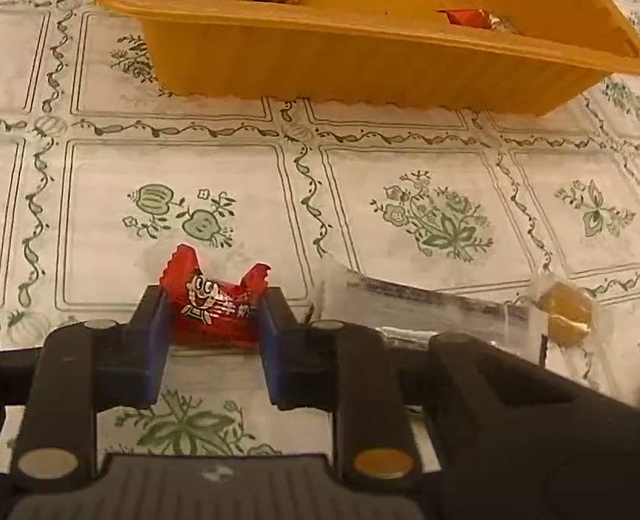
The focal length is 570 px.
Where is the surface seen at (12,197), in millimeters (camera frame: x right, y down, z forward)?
(-105, -19, 177)

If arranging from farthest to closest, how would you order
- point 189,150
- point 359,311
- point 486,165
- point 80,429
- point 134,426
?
point 486,165 → point 189,150 → point 359,311 → point 134,426 → point 80,429

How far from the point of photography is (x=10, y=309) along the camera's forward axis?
15.7cm

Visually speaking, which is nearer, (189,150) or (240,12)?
(240,12)

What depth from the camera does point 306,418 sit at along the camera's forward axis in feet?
0.559

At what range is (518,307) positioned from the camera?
191 millimetres

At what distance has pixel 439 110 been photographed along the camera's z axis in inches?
10.58

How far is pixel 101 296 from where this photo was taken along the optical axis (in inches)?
6.69

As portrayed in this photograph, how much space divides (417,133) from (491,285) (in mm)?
80

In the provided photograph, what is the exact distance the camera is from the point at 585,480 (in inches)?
2.41

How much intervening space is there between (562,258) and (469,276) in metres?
0.054

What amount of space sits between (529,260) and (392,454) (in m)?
0.182

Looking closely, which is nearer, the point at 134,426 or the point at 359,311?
the point at 134,426

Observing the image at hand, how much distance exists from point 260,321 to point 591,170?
0.221 meters

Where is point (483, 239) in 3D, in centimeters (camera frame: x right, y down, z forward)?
(6.8, -0.7, 23.1)

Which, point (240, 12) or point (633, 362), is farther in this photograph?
point (633, 362)

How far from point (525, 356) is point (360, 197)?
0.291ft

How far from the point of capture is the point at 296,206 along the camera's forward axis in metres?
0.212

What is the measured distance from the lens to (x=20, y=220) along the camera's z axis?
0.570 feet

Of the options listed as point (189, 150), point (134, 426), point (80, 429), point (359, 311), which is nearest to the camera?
point (80, 429)

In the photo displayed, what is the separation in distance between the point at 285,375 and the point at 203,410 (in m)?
0.070

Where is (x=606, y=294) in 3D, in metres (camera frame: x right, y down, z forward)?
(0.129, 0.020, 0.235)

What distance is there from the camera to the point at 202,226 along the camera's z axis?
0.195 m
